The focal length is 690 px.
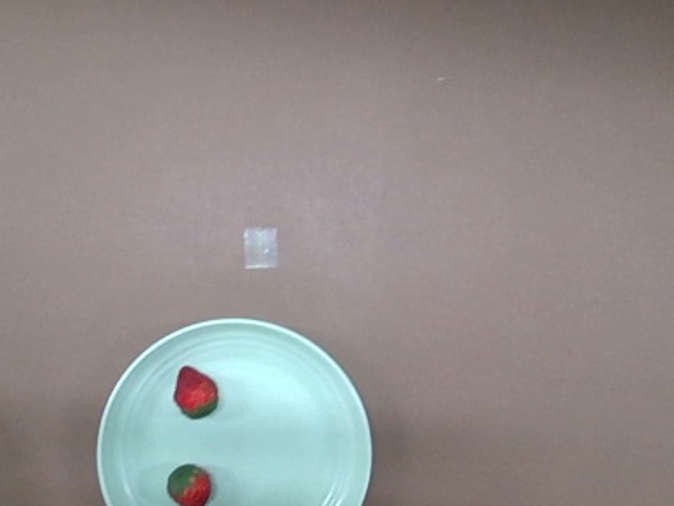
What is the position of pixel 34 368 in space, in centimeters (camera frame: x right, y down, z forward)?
(-22.9, 8.8, 49.9)

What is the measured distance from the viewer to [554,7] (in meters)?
0.548

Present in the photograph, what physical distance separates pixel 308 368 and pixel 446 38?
0.891ft

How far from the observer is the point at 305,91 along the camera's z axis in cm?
53.0

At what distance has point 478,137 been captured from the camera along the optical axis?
537 mm

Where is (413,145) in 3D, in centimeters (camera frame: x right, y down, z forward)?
(5.7, -8.0, 53.3)

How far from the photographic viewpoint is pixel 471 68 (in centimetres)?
54.0

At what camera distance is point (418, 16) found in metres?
0.541

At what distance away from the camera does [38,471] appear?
49.4cm

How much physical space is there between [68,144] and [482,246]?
323mm

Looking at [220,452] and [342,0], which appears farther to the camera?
[342,0]

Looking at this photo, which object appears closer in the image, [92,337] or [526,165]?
[92,337]

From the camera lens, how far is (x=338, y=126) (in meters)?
0.530

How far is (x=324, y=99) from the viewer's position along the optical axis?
530 mm

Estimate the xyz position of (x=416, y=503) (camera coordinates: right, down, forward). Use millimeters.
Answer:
(60, 190, 512)

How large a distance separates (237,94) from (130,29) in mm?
96

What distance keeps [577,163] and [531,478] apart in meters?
0.242

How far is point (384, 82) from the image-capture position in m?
0.535

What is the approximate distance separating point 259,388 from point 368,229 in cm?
14.6

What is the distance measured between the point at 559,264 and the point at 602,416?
12.1cm
